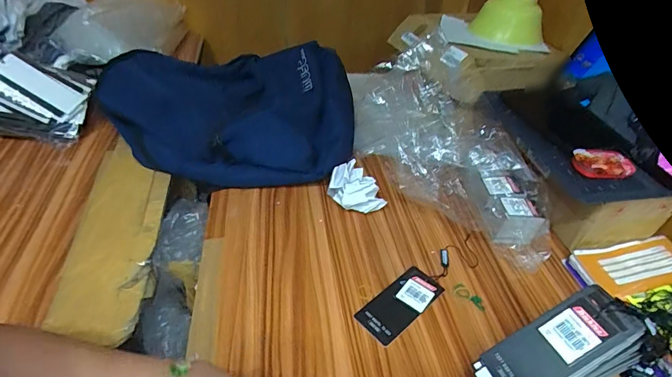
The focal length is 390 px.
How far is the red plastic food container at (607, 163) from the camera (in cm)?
48.2
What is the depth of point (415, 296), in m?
0.473
